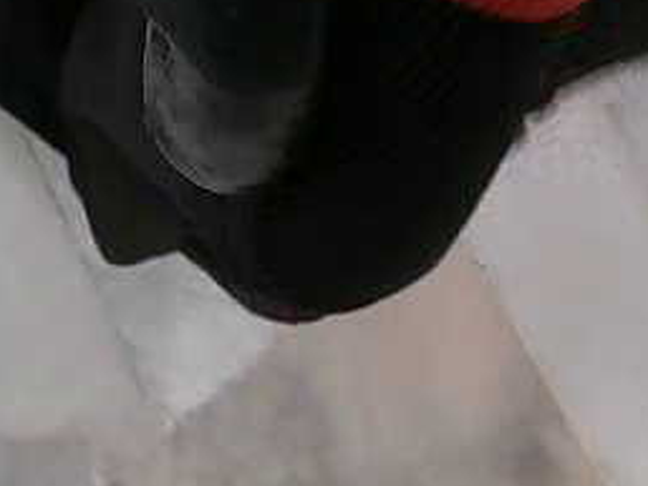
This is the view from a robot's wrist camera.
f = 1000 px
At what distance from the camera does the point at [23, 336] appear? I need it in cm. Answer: 61.6 cm
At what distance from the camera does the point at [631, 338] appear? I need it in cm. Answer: 62.8 cm
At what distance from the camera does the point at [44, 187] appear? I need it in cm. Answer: 60.7 cm
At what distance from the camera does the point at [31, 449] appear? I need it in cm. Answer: 62.2 cm
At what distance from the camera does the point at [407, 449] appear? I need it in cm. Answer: 63.1 cm
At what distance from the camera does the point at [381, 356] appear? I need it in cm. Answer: 62.6 cm
